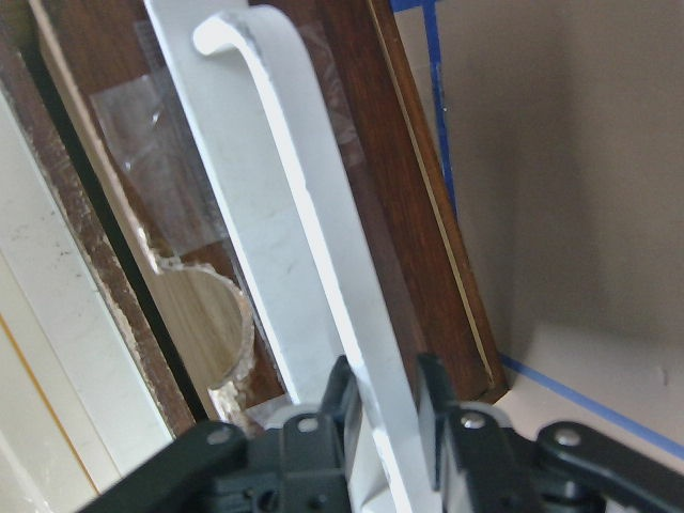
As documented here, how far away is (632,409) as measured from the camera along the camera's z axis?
275mm

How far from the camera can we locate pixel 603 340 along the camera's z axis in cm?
27.0

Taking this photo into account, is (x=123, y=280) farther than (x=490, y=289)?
No

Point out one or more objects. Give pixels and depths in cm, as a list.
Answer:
- white bar handle (342,278): 12.6 cm

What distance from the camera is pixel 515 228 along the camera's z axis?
0.288m

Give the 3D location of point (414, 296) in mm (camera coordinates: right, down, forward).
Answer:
(39, 26, 307)

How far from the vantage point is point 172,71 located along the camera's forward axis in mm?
132

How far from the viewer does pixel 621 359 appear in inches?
10.47

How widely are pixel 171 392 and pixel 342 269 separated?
0.516 ft

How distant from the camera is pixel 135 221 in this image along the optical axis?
163mm

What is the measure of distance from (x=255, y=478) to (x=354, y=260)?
0.180 ft

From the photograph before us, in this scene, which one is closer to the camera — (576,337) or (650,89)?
(650,89)

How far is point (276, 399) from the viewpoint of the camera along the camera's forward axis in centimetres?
18.9

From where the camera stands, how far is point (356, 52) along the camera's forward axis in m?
0.282

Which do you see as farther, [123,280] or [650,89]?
[123,280]

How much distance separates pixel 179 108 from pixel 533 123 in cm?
17.4

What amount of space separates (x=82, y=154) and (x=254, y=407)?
133 mm

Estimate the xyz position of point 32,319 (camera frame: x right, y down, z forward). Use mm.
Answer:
(-141, 29, 221)
